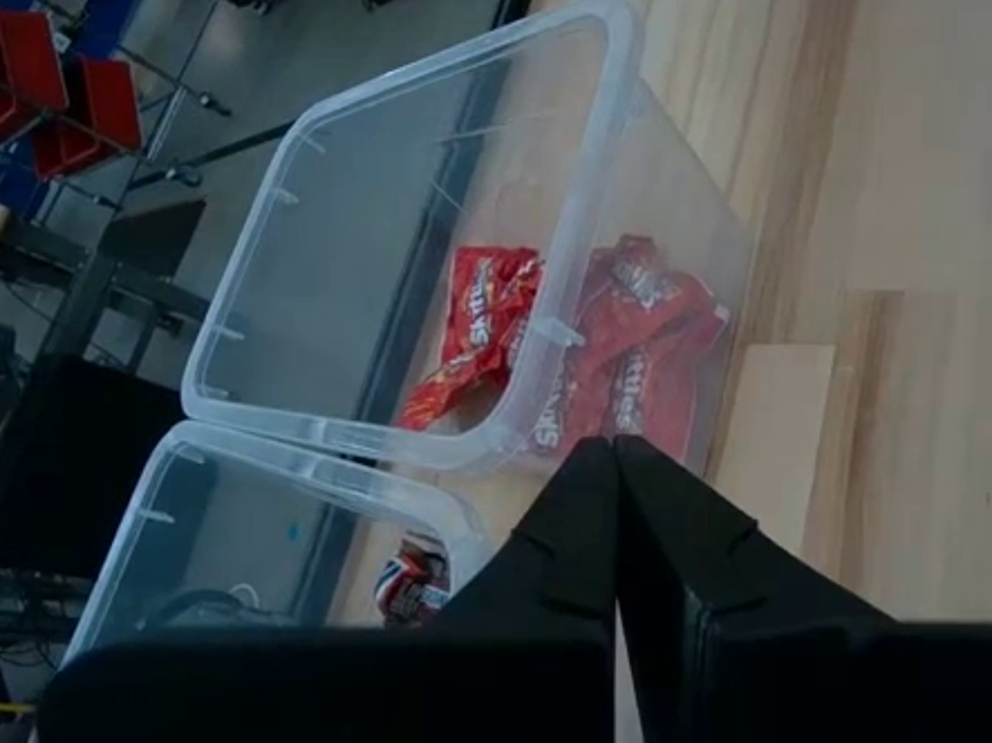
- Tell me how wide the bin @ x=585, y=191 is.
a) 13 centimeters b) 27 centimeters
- b
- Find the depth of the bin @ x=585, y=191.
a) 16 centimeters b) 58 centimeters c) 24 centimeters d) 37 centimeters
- c
